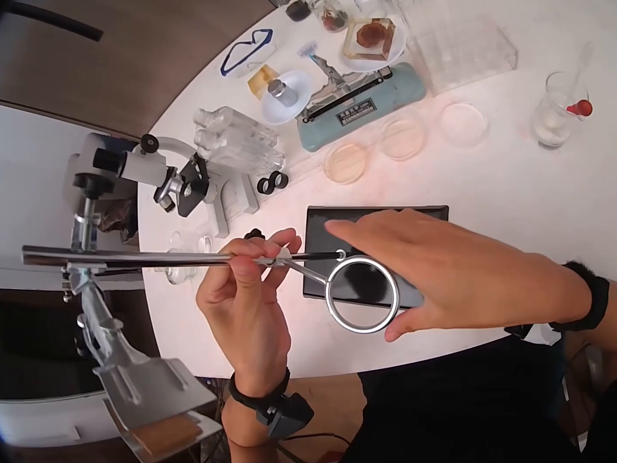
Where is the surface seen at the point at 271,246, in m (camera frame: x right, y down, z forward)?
(-0.027, 0.011, 0.198)

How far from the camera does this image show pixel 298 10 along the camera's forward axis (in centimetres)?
43.6

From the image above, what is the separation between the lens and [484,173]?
0.263 meters

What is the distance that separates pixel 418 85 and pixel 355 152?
12.8 cm

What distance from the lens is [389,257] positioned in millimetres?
168

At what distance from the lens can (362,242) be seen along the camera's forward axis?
7.21 inches

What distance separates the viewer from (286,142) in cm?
42.9

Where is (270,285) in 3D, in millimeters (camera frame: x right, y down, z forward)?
(-39, 53, 263)

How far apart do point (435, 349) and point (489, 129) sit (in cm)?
28.8

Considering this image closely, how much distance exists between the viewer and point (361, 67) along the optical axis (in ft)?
0.848

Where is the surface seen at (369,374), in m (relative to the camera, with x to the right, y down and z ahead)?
(0.119, 0.310, 0.513)

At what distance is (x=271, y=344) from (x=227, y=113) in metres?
0.306

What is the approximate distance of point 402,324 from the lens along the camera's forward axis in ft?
0.632

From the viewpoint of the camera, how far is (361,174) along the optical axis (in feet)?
1.152

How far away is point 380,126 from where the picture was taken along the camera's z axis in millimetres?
340
